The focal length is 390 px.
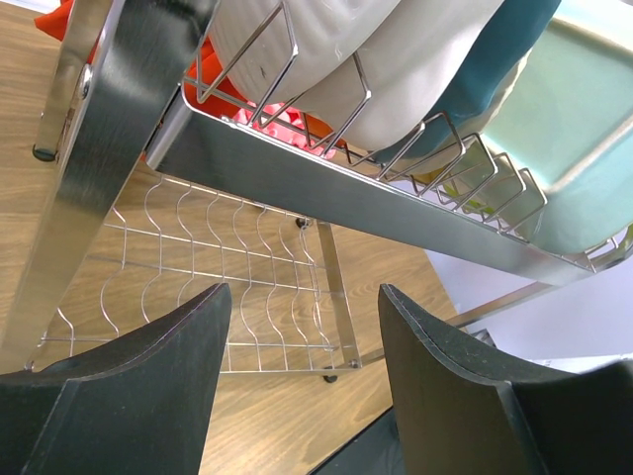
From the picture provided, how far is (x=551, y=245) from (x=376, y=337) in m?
0.473

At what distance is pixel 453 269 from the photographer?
3.007 feet

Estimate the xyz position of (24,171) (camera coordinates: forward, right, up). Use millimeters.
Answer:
(424, -327, 78)

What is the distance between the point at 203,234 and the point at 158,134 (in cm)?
43.9

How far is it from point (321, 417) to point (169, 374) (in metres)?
0.488

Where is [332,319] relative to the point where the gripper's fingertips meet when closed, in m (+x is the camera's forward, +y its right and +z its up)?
(0.474, 0.028, -0.105)

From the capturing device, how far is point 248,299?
540 mm

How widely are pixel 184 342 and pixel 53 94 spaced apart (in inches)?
15.77

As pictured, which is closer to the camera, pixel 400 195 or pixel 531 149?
pixel 400 195

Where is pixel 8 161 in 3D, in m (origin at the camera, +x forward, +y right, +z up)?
(0.419, -0.340, 0.088)

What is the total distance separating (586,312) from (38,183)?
0.941m

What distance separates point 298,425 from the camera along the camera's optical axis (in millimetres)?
500

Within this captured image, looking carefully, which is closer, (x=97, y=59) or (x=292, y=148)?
(x=97, y=59)

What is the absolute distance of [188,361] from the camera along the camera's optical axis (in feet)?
0.335

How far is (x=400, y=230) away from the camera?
18.4 cm

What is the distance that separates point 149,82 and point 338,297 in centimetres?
50.5

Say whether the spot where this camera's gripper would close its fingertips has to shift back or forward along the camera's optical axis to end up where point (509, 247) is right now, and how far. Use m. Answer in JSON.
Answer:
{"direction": "forward", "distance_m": 0.085}

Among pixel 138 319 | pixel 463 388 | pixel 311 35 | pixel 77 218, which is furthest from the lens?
pixel 138 319

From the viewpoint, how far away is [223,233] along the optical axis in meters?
0.563

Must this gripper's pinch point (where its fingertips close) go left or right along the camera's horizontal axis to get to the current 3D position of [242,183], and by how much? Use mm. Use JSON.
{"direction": "left", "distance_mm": 20}

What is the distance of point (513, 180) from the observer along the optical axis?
0.227 meters

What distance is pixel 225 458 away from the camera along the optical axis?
1.391 feet

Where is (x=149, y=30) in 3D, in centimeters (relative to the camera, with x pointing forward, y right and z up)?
(9.1, -4.0, 5.0)

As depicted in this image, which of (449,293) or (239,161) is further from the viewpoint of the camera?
(449,293)

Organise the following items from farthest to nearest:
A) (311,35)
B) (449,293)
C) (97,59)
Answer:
1. (449,293)
2. (311,35)
3. (97,59)

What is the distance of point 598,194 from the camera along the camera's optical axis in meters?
0.206

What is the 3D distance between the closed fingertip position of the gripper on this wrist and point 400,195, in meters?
0.056
